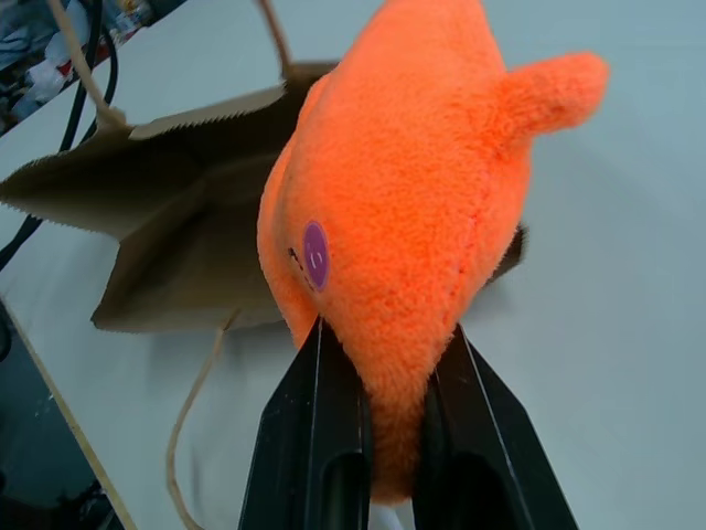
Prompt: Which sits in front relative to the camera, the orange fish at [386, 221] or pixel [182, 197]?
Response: the orange fish at [386, 221]

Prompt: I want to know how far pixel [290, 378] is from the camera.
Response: roughly 0.06 meters

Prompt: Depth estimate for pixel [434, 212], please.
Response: roughly 0.06 meters

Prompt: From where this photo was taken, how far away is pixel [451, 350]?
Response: roughly 0.07 meters

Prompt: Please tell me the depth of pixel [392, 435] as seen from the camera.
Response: roughly 0.06 meters

